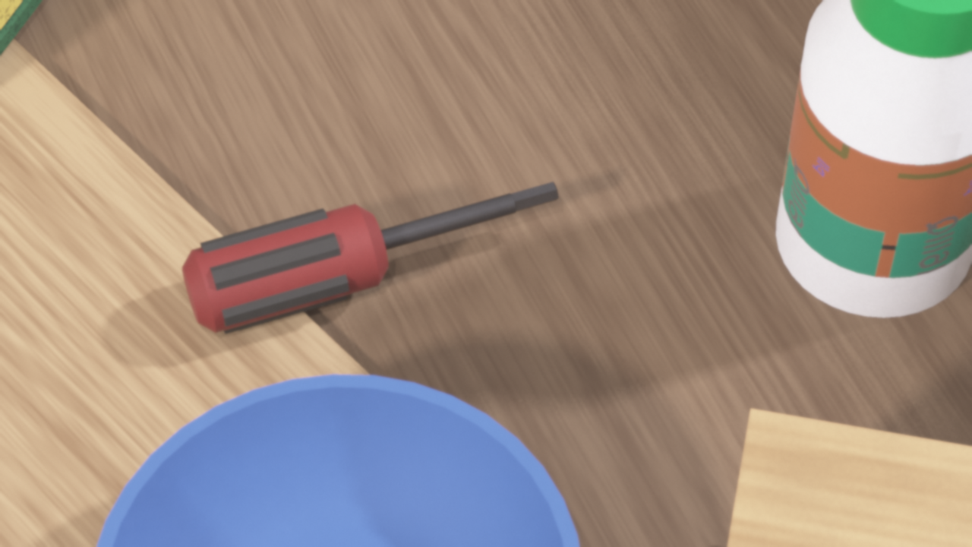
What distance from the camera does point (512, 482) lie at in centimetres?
46.3

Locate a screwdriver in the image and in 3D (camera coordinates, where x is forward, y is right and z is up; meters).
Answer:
(316, 259), at (0.498, -0.036, 0.003)

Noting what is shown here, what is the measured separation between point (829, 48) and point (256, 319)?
133 mm

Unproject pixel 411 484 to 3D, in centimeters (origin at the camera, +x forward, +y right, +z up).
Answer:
(47.6, -1.5, -4.2)

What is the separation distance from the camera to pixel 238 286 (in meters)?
0.495

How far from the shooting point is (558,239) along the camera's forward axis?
1.724ft

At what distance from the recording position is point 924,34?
447 millimetres

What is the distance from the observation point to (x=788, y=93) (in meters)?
0.549

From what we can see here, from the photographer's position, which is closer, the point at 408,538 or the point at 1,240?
the point at 408,538

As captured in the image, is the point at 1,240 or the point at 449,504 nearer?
the point at 449,504

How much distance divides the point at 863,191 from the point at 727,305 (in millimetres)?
49

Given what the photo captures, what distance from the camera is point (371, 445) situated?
476mm

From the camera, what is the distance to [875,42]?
0.456 m

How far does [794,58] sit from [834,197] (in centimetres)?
7.7

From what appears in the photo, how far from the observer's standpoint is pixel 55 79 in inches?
21.61

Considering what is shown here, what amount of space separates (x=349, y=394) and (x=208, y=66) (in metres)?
0.117

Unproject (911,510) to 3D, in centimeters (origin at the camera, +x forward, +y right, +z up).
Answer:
(42.8, 7.7, -4.3)

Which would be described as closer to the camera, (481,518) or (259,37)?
(481,518)
